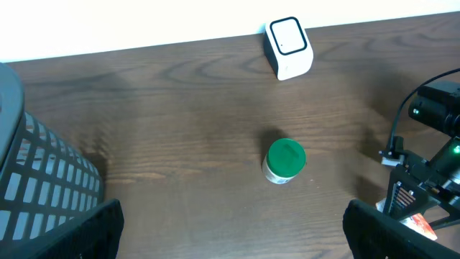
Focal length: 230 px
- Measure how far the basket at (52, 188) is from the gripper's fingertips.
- Distance is 29.8 cm.
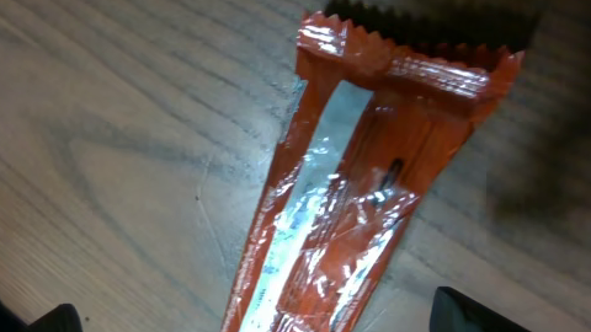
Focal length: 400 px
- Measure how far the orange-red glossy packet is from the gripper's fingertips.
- Distance is 6.4 cm.
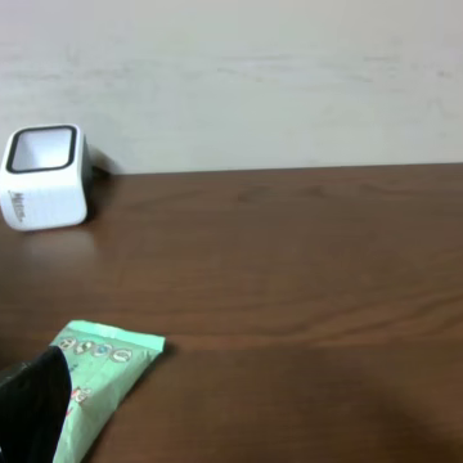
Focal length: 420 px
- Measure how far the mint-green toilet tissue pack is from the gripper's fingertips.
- Distance is 21.7 cm.
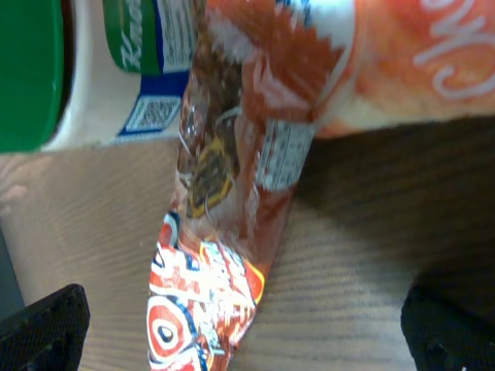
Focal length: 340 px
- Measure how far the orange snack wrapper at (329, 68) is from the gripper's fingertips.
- Distance is 6.6 cm.
